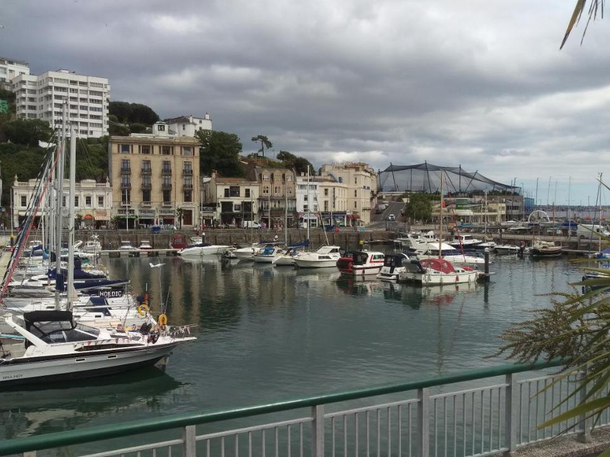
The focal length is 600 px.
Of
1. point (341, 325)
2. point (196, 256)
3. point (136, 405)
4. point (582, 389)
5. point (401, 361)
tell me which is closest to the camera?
point (582, 389)

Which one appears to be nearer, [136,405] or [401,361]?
[136,405]

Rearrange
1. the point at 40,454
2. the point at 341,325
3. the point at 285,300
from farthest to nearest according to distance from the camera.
the point at 285,300 > the point at 341,325 > the point at 40,454

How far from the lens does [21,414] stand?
677 inches

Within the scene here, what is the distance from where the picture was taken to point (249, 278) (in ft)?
171

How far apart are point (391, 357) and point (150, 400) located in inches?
400

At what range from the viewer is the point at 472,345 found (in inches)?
1067

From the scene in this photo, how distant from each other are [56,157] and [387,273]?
28.5 m

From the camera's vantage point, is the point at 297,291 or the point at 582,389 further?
the point at 297,291

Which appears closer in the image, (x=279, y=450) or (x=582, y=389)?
(x=582, y=389)

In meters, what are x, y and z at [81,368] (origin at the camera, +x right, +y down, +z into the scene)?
(-7.51, 4.72, 19.64)

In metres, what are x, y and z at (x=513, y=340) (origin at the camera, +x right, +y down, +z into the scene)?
(2.14, 1.16, 6.31)

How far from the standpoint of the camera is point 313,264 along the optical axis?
6013 cm

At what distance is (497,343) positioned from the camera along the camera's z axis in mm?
27720

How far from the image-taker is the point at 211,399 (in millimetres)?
18902

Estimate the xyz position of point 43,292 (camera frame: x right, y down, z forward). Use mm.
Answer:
(-14335, 3546, 31875)

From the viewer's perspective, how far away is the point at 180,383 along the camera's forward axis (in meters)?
20.5

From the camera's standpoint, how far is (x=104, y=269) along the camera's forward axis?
5007 centimetres

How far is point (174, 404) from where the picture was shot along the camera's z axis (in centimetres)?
1860

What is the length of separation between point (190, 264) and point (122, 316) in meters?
37.9

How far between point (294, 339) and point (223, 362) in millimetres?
5418

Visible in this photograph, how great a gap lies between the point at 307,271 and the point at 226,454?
43.6m

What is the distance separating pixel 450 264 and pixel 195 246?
36.5 metres
